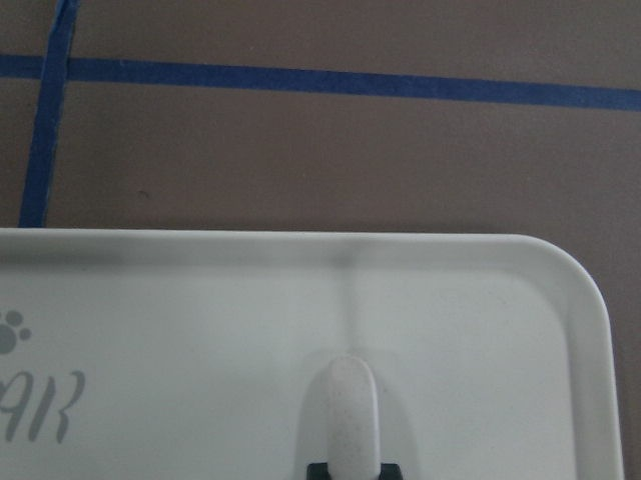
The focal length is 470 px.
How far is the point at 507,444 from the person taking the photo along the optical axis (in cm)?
16.5

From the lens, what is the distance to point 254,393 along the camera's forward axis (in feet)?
0.540

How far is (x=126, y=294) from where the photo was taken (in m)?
0.169

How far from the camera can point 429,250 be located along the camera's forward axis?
0.561 ft

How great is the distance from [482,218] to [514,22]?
3.51 inches

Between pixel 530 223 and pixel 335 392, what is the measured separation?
0.101m

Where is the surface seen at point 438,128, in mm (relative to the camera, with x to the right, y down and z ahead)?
(47, -46, 189)

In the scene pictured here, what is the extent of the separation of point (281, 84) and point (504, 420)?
0.503ft

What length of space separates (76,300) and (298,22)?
14.0 cm

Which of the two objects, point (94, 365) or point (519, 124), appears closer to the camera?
point (94, 365)

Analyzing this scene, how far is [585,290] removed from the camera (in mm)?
168

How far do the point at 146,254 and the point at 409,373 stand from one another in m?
0.104

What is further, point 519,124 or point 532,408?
point 519,124

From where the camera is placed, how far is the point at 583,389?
0.170 metres

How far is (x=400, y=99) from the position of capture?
19.0 cm

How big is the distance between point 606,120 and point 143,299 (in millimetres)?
198

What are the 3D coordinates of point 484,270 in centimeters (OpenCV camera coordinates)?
(6.1, 1.0, 17.5)

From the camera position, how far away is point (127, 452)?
159mm

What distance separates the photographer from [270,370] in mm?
166

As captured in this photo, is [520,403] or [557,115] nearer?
[520,403]

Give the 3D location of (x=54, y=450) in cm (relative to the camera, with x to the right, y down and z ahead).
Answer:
(-9.0, 7.1, 15.7)
